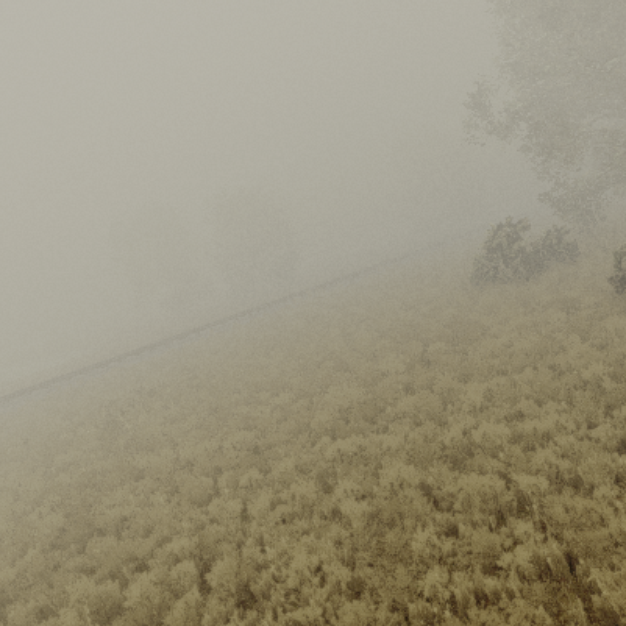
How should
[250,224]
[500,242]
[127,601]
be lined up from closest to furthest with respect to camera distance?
[127,601]
[500,242]
[250,224]

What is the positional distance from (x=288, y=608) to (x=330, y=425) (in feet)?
17.9

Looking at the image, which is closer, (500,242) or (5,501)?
(5,501)

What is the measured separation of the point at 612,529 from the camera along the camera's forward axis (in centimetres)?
662

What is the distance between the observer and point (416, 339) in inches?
744

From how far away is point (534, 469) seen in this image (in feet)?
27.0

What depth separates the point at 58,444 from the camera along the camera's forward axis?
1798 cm

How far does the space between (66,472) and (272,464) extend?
7.37 m

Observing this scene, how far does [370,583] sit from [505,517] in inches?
86.7

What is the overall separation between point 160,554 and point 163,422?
8.56m

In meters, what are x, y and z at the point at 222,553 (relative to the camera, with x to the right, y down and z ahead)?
(-1.52, 3.94, 9.06)

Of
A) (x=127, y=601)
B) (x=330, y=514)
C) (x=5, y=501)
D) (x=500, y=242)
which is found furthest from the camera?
(x=500, y=242)

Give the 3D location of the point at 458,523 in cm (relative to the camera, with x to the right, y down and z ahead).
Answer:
(215, 304, 793)

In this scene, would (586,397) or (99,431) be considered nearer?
(586,397)

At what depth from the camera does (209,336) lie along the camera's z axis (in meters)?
34.2

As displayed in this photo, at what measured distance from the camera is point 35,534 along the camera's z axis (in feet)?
34.5

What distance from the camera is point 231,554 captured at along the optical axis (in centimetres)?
864

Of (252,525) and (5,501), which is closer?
(252,525)

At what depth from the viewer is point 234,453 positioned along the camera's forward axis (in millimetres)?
12668
